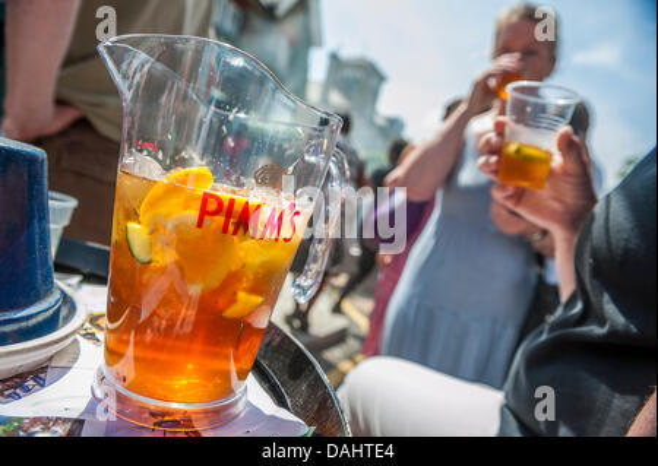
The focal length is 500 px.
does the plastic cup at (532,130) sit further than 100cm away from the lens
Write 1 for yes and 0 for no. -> 0
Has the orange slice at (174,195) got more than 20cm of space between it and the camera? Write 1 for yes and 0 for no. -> 1
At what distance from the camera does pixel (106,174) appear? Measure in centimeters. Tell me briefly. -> Along the camera's viewing axis, pixel (106,174) is 65cm out.
